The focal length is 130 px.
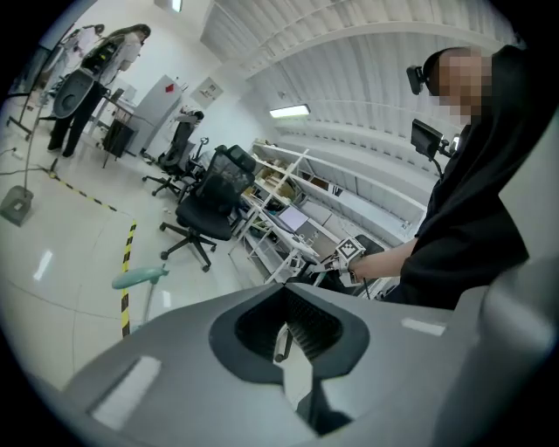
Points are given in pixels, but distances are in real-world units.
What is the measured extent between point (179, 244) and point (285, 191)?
1.90m

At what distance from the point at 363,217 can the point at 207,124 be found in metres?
3.56

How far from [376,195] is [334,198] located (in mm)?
669

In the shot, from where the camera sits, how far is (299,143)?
331.6cm

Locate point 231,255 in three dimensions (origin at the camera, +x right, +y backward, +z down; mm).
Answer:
(-656, -1701, 459)

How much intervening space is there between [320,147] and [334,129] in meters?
0.66

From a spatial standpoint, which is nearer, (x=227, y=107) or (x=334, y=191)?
(x=227, y=107)

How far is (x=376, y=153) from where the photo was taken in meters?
2.07

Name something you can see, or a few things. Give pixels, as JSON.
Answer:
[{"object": "dustpan handle", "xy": [140, 278]}]

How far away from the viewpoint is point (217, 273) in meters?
1.22

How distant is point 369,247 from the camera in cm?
117.7

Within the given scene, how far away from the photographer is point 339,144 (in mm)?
2613

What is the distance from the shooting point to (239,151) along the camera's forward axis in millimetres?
1291

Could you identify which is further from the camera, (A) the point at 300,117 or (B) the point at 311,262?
(A) the point at 300,117

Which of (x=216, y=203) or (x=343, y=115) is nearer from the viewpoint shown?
(x=216, y=203)

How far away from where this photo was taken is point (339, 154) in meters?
2.51

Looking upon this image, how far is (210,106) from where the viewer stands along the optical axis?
7.133ft

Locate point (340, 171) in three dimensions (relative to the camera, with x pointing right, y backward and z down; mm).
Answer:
(909, -1837, -762)
